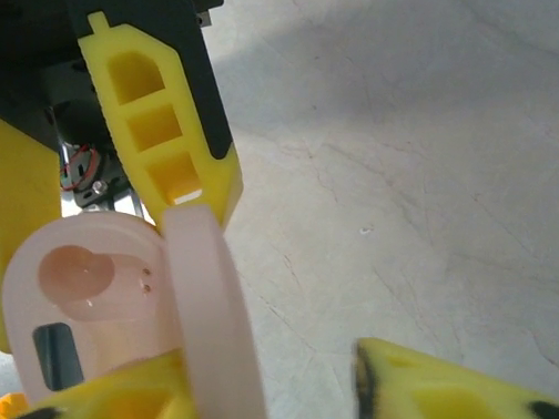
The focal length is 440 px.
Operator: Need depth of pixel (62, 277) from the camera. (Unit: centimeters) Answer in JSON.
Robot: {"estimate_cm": 9.7}
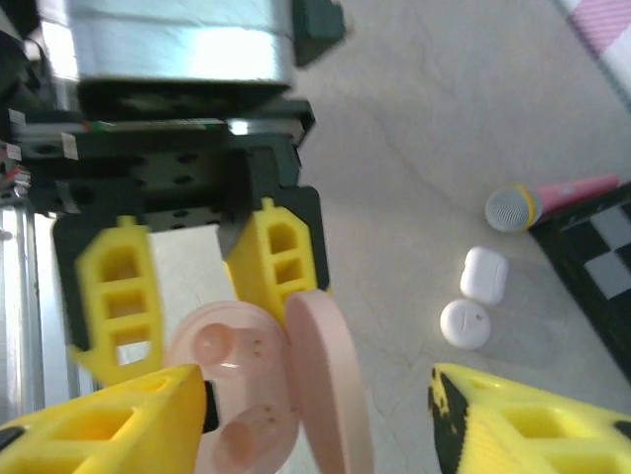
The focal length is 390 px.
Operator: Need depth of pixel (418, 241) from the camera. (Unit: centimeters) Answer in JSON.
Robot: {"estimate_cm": 43.7}
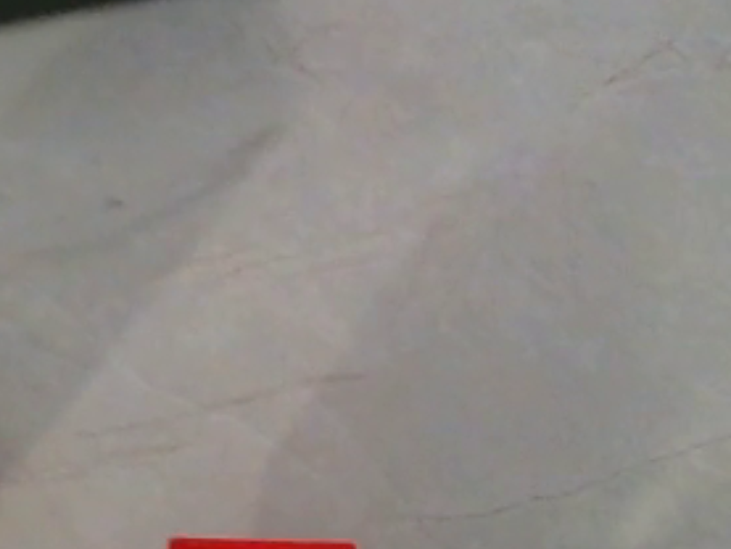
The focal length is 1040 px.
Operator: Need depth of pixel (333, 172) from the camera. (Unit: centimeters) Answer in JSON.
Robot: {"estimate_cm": 24.6}
